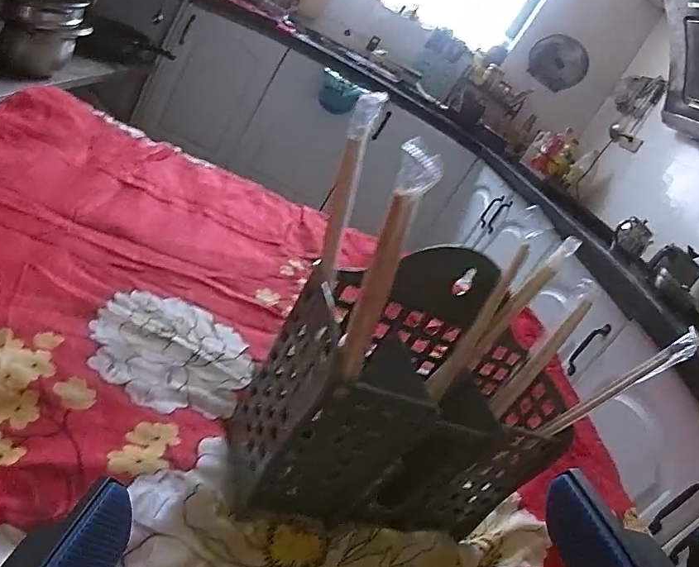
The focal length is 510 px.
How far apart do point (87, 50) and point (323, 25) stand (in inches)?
45.81

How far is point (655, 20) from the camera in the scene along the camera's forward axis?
2077 mm

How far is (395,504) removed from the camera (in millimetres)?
276

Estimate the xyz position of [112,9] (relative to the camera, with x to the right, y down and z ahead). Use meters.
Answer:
(-0.884, -1.088, 1.612)

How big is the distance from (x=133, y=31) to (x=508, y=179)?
1.41 meters

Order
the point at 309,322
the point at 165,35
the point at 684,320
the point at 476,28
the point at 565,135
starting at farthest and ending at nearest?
the point at 476,28 > the point at 565,135 > the point at 165,35 > the point at 684,320 > the point at 309,322

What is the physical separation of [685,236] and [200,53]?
5.981 ft

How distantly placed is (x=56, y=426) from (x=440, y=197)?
1871 millimetres

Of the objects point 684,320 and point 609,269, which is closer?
point 609,269

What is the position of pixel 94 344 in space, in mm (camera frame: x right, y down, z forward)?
(-154, 34, 281)

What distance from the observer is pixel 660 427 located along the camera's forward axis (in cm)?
65.1

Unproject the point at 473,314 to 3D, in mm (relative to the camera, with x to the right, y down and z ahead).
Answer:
(75, 18, 302)

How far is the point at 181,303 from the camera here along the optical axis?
0.36 meters

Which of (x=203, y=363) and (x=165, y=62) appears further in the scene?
(x=165, y=62)

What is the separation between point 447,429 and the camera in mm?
245

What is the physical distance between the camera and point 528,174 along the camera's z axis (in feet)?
5.04

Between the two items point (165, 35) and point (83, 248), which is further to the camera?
point (165, 35)

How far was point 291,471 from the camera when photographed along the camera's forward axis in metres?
0.24

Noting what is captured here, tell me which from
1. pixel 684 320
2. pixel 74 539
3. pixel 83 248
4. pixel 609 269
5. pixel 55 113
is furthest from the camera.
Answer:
pixel 684 320

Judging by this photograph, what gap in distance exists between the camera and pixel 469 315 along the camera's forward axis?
302 millimetres

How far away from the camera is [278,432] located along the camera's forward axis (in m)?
0.23

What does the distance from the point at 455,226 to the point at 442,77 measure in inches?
35.18

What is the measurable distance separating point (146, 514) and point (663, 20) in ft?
9.63
